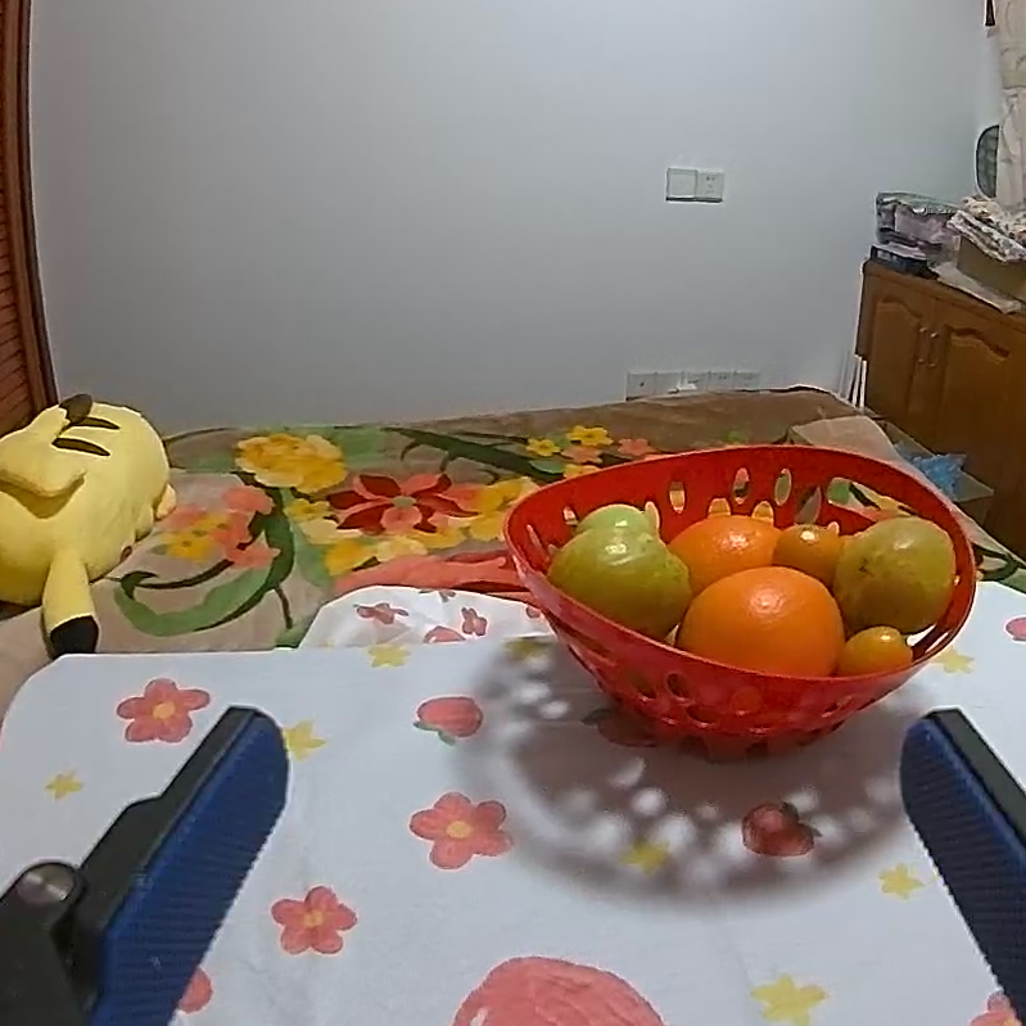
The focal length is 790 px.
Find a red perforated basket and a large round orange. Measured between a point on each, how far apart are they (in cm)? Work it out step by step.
Red perforated basket: pixel (735, 710), depth ≈ 31.2 cm
Large round orange: pixel (756, 618), depth ≈ 34.8 cm
Difference across the image ≈ 3.6 cm
Depth difference = 34.8 - 31.2 = 3.6 cm
Straight-line distance = √(difference across the image² + depth difference²) = √(3.6² + 3.6²) = 5.1 cm
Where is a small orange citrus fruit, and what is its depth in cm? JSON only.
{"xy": [877, 647], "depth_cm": 33.8}
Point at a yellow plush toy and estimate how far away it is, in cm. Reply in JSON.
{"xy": [72, 484], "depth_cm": 83.5}
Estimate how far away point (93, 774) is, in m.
0.32
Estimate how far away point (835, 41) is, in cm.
200.7
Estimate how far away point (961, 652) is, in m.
0.46
